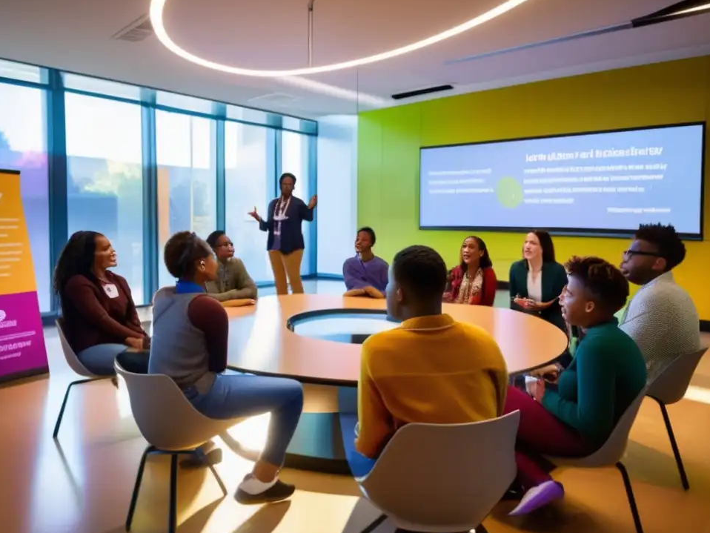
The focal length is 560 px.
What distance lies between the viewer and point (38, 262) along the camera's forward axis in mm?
7127

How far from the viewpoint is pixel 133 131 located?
26.6 ft

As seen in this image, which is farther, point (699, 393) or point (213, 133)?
point (213, 133)

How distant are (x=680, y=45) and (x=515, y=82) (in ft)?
6.88

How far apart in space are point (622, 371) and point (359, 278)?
3.07 m

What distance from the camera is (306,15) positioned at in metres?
5.00

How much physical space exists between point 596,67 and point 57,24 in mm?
6049

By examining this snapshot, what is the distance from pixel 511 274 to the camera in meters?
4.37

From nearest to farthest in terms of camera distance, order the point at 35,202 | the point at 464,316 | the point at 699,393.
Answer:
the point at 464,316, the point at 699,393, the point at 35,202

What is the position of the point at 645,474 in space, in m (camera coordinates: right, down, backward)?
(1.51, 1.08, -2.91)

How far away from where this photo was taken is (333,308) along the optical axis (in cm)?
385

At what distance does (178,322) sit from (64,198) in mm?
5964

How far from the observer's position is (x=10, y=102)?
678 centimetres

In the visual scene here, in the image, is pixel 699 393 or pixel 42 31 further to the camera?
pixel 42 31

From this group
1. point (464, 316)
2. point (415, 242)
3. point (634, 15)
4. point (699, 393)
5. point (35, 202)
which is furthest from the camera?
point (415, 242)

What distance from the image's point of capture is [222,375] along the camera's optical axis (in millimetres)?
2442

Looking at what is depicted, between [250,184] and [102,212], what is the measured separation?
294 centimetres

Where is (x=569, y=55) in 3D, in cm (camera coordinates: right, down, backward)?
(245, -241, -644)

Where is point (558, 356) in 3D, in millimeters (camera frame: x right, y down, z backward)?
(898, 400, -2477)

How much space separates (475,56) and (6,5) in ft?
15.2

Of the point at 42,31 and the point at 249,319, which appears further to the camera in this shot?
the point at 42,31

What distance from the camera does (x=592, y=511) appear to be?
2.51 m

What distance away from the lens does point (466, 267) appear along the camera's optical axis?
4483 mm
